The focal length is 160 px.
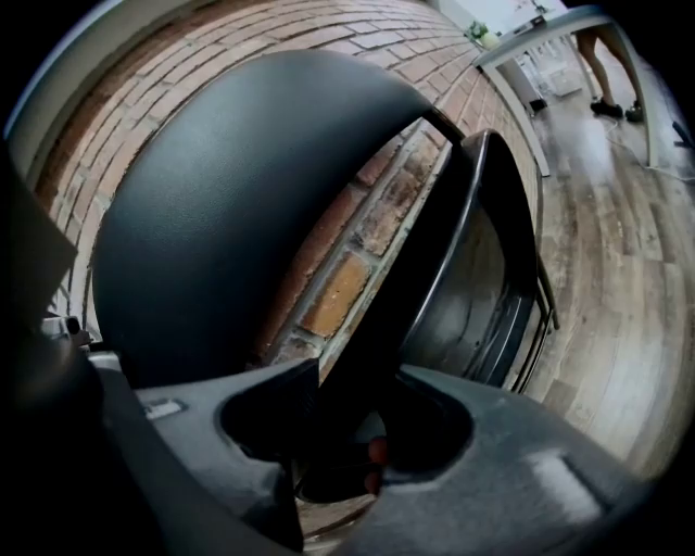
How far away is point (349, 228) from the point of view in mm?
192

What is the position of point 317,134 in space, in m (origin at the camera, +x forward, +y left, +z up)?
(0.125, 0.030, 0.136)

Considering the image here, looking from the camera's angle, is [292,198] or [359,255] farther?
[359,255]

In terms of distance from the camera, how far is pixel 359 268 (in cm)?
20.3

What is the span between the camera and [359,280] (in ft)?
0.671

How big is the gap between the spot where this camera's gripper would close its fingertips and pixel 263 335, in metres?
0.113

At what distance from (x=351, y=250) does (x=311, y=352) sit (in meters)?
0.135

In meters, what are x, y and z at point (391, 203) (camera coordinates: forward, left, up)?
(0.207, -0.055, 0.101)

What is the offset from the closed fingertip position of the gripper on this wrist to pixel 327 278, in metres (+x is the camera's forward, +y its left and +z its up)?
(0.083, 0.019, 0.053)

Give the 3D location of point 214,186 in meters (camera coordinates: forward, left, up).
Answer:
(0.105, 0.114, 0.078)

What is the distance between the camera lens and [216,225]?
111mm

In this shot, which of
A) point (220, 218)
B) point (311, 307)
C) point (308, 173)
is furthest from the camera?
point (311, 307)

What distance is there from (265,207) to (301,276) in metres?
0.081

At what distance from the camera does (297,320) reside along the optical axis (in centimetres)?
18.3

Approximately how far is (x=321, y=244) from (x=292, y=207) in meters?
0.056

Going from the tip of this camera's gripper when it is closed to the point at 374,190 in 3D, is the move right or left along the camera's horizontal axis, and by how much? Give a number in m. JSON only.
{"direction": "right", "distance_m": 0.038}

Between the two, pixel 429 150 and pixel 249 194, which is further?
pixel 429 150

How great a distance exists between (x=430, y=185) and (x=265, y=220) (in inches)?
9.63

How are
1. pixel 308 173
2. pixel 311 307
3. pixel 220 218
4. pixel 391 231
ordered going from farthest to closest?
pixel 391 231 > pixel 311 307 > pixel 308 173 > pixel 220 218

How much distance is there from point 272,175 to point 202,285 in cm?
11.1

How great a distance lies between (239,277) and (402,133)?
0.295m

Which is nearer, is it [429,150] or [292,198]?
[292,198]

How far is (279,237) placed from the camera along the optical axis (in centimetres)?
13.8

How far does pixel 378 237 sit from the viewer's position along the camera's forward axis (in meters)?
0.206

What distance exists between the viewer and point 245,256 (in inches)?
4.98

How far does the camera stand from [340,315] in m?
0.201

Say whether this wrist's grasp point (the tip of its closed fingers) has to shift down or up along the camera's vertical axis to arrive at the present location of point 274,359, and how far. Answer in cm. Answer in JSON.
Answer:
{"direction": "down", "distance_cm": 4.5}
